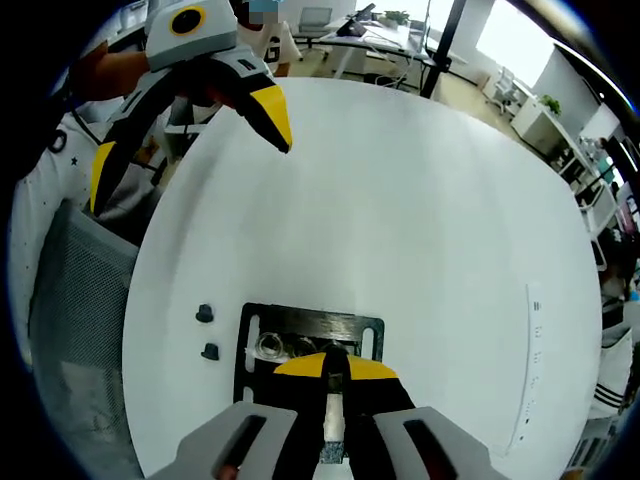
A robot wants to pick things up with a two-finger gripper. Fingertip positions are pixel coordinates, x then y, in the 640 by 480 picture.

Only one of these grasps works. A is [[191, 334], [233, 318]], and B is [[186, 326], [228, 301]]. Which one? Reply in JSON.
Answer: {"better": "B", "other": "slips"}

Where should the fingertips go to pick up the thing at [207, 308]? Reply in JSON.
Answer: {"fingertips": [[203, 333], [208, 294]]}

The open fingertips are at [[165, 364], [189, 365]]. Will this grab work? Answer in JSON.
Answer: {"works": false, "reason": "misses"}

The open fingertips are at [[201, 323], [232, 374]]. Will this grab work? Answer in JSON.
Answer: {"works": false, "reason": "blocked"}

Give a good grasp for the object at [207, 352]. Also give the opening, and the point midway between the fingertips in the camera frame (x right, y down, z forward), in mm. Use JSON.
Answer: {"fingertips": [[199, 350], [224, 353]], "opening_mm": 31, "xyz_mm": [-119, 100, 172]}

